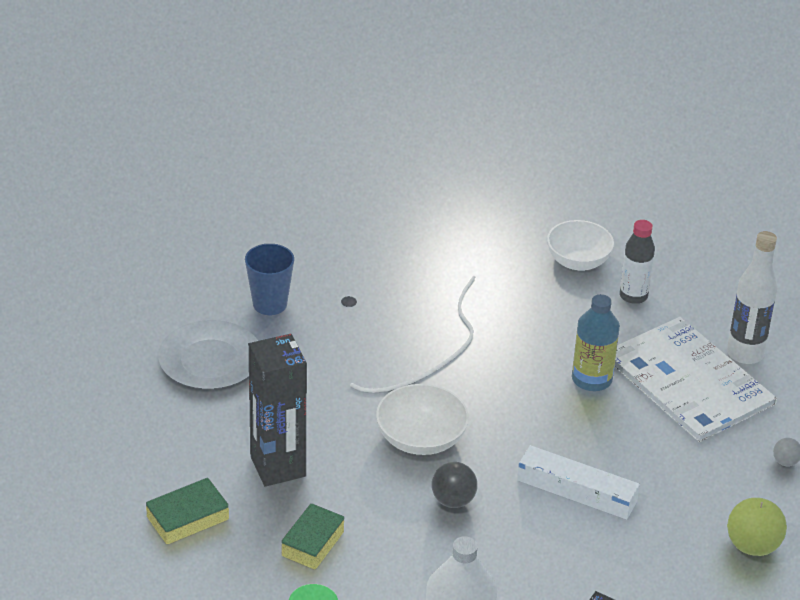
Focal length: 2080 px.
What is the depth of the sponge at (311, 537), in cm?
310.3
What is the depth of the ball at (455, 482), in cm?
295.8
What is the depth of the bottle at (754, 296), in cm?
326.1
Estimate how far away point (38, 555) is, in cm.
292.3
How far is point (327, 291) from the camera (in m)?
3.386
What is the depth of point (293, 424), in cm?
298.1
